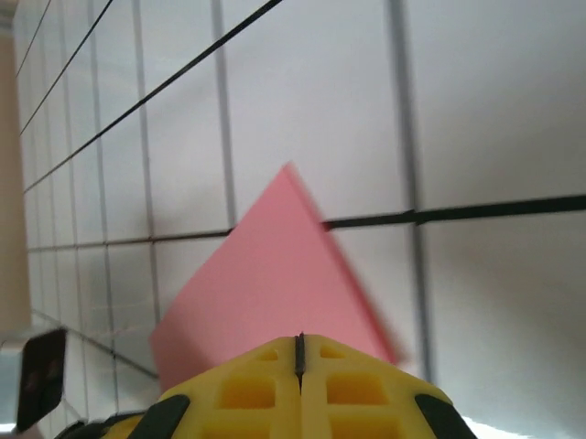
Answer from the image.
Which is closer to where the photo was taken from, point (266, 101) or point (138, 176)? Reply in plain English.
Point (266, 101) is closer to the camera.

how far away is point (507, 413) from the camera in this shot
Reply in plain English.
99 mm, roughly.

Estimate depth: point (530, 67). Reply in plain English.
I'd estimate 92 mm.

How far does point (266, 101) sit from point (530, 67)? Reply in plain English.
104 mm

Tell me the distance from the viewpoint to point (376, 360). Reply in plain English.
The camera is 76 mm from point (376, 360).

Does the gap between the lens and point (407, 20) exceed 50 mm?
Yes

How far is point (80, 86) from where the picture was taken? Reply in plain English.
I'd estimate 365 mm.

